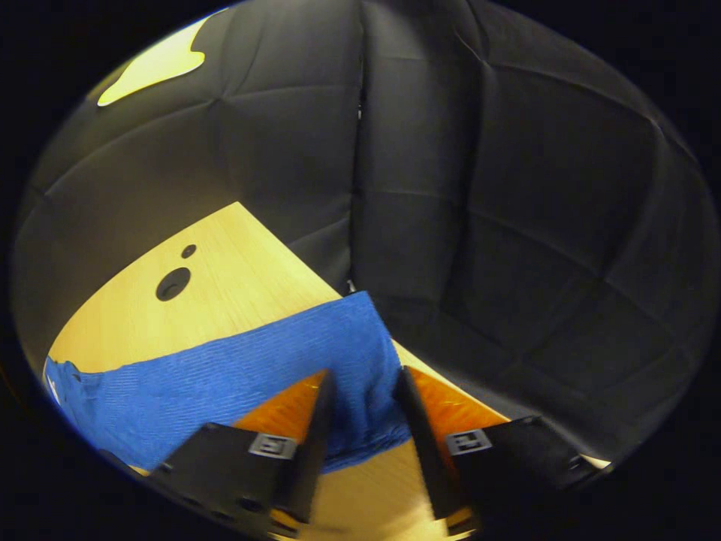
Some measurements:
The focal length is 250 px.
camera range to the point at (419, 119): 361 mm
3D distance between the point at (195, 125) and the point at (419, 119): 385 mm
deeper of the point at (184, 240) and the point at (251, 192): the point at (251, 192)
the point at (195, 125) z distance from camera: 228 mm
